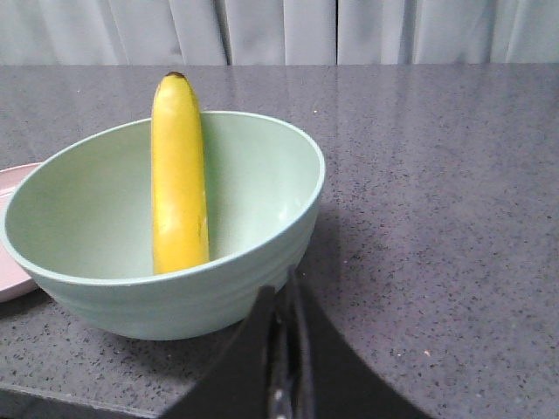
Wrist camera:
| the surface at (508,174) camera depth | 42.4 centimetres |
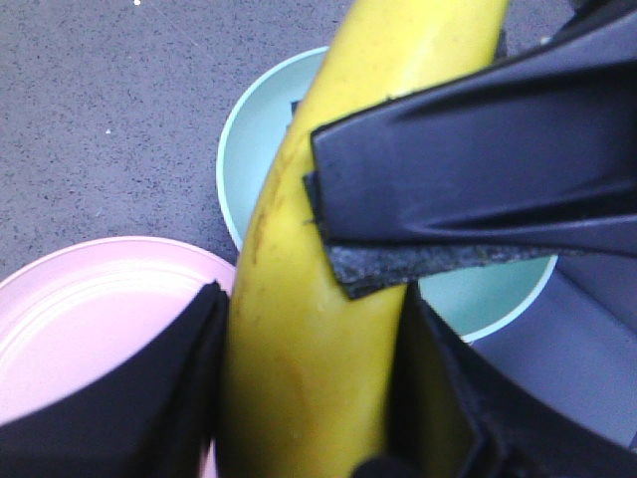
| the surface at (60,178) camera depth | 35.0 centimetres |
